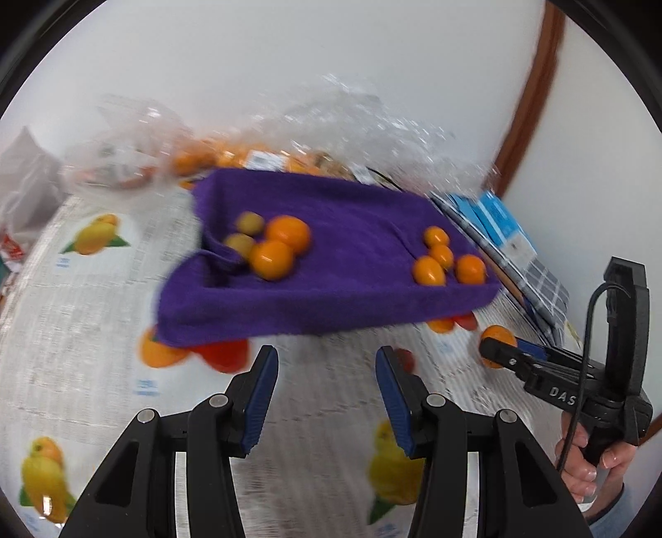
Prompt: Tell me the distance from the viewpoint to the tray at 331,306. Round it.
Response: I'd estimate 18 cm.

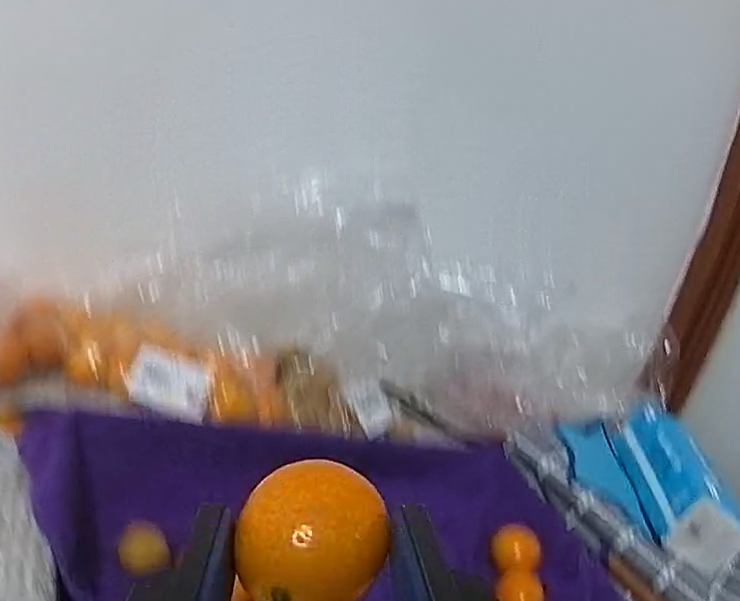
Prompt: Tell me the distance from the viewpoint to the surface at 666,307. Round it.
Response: I'd estimate 76 cm.

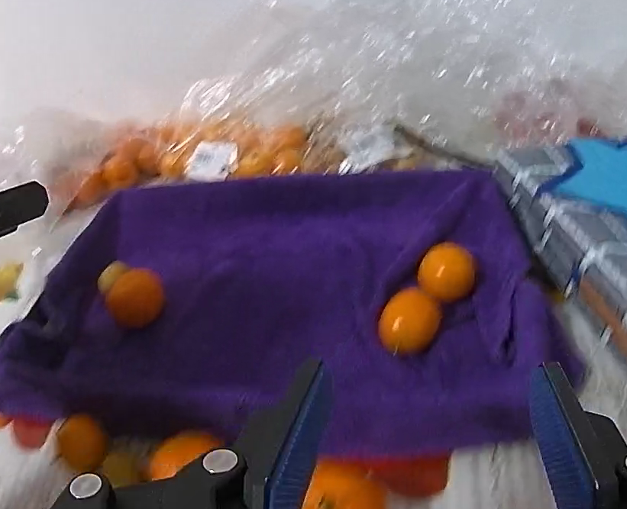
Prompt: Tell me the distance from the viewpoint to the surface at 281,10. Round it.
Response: I'd estimate 45 cm.

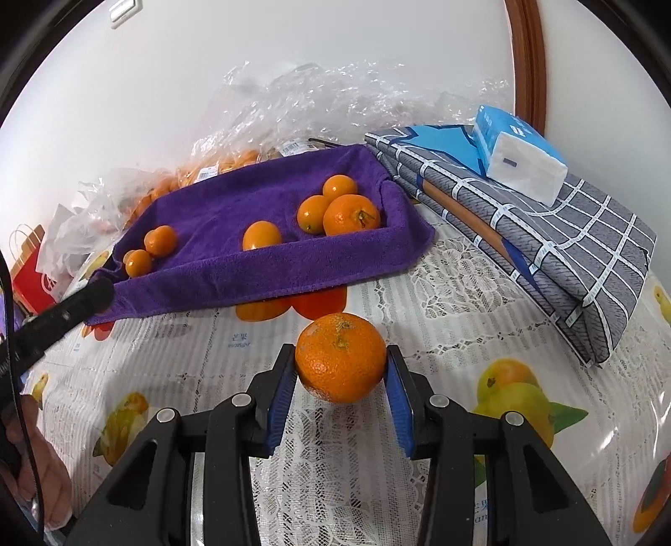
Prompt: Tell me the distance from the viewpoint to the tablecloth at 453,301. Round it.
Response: I'd estimate 16 cm.

